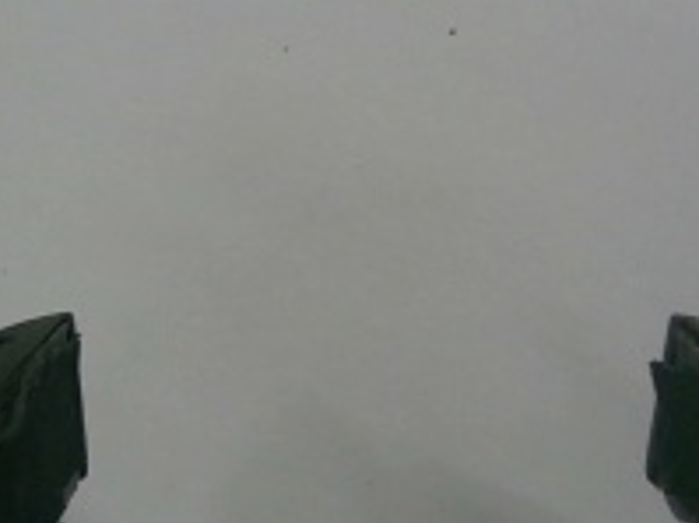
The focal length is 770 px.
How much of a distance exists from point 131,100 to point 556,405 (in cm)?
11.9

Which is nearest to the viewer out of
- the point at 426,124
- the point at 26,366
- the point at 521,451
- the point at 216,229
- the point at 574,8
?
the point at 26,366

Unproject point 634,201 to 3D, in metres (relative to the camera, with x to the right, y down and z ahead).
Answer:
(0.062, -0.013, 0.173)

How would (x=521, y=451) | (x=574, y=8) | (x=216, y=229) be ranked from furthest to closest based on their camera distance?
(x=574, y=8)
(x=216, y=229)
(x=521, y=451)

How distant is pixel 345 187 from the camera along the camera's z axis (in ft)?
0.560

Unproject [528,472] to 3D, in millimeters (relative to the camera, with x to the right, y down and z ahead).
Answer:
(32, 38, 135)

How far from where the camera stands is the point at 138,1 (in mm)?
205

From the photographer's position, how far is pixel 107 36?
0.196 meters

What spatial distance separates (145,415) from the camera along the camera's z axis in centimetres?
13.7

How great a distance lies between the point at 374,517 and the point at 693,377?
0.208 feet

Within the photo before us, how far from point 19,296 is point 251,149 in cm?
6.1

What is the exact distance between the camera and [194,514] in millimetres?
127

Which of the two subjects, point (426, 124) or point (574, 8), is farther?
point (574, 8)

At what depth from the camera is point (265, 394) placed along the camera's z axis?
0.141 metres

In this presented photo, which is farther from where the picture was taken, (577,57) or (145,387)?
(577,57)

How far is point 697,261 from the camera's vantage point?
0.542 feet

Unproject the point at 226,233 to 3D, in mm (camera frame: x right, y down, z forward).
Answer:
(-26, -6, 162)

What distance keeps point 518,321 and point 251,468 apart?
0.197ft

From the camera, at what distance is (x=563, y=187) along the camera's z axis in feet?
0.572

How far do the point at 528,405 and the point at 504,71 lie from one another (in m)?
0.091

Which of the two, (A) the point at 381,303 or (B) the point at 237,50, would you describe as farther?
(B) the point at 237,50

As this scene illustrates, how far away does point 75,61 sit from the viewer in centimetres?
19.0

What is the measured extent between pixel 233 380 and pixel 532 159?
8.6 cm
